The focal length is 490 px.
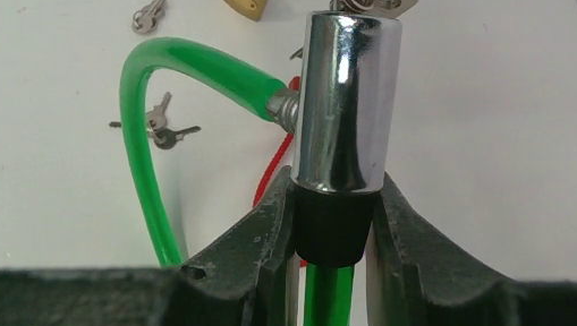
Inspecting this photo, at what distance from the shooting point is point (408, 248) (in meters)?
0.087

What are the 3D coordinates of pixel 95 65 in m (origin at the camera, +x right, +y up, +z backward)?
(-0.131, 0.068, -0.347)

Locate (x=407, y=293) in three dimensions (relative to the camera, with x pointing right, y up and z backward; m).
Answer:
(0.017, -0.019, -0.070)

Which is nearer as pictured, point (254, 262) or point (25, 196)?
point (254, 262)

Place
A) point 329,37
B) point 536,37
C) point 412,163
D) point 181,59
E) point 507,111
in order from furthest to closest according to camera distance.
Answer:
point 536,37 > point 507,111 > point 412,163 > point 181,59 > point 329,37

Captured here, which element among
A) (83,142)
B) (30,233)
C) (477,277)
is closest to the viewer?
(477,277)

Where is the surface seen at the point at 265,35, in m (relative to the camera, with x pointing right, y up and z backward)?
(-0.018, 0.105, -0.400)

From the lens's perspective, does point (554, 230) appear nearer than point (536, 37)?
Yes

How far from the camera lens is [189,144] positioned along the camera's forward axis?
0.345 metres

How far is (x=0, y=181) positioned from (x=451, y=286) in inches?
11.91

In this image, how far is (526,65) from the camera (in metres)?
0.487

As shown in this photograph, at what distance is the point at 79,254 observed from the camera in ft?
0.985

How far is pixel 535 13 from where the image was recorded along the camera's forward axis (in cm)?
52.7

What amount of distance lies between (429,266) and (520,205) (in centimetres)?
38.0

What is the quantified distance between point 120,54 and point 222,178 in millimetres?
115

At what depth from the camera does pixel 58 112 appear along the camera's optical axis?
12.91 inches

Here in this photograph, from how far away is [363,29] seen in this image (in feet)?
0.325

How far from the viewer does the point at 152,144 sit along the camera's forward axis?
0.338 metres

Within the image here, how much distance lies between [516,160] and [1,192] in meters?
0.396

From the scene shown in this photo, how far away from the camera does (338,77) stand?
0.336 feet

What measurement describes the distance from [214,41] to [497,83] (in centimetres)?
27.5

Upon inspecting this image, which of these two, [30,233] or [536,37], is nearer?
[30,233]

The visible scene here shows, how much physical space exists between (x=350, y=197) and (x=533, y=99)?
1.424 feet
